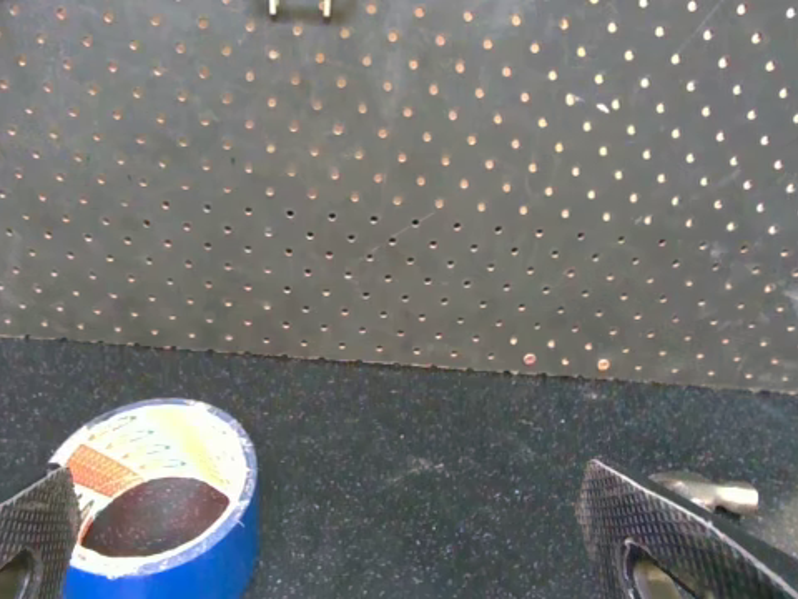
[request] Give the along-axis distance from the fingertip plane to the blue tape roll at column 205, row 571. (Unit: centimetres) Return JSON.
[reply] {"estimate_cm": 5.5}
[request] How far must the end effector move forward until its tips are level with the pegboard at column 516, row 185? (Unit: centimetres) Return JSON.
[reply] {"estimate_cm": 24.5}
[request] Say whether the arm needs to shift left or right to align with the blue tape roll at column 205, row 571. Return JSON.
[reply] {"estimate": "left"}
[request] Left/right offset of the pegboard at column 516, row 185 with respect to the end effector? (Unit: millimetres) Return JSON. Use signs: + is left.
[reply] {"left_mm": -105}
